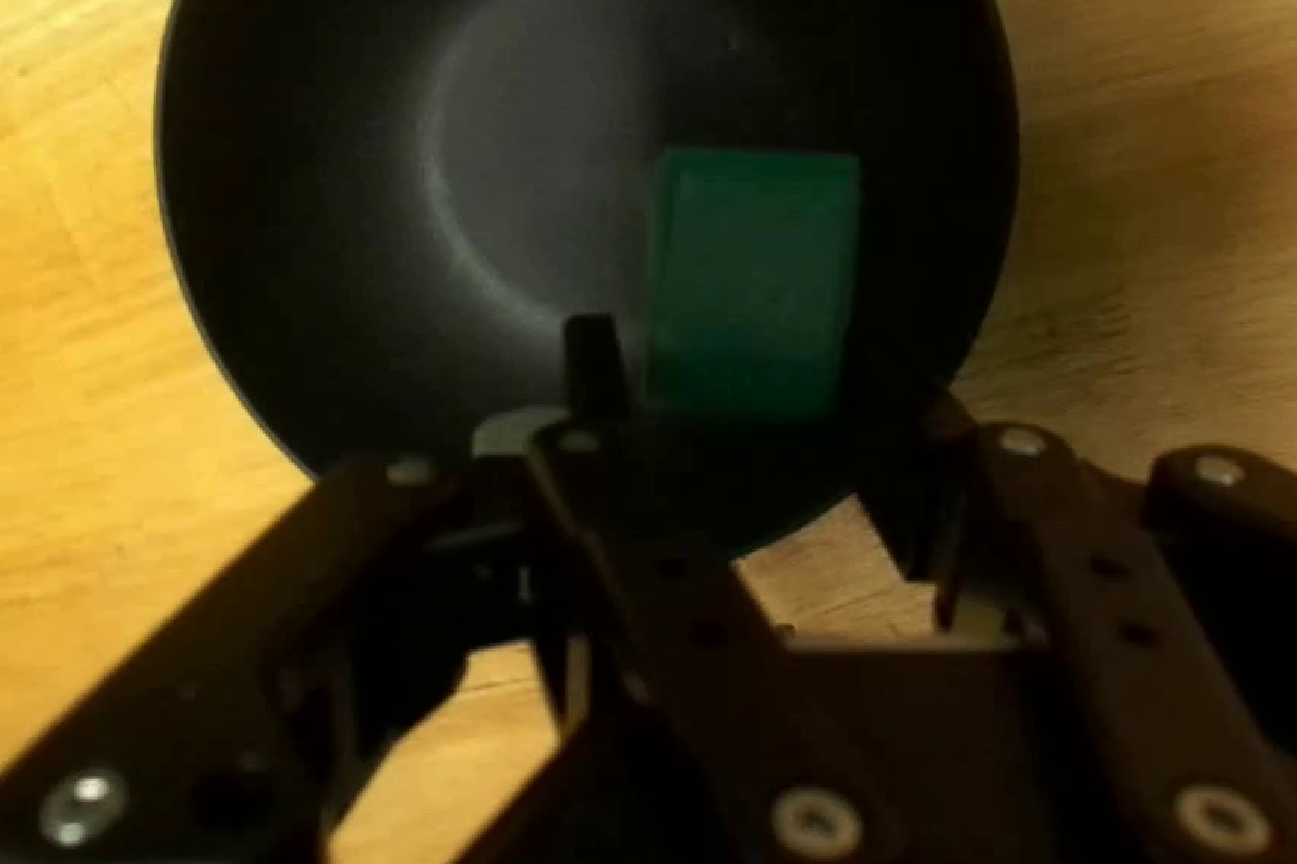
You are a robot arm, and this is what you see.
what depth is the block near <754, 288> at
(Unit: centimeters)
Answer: 16.0 cm
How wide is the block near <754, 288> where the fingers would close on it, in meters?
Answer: 0.030 m
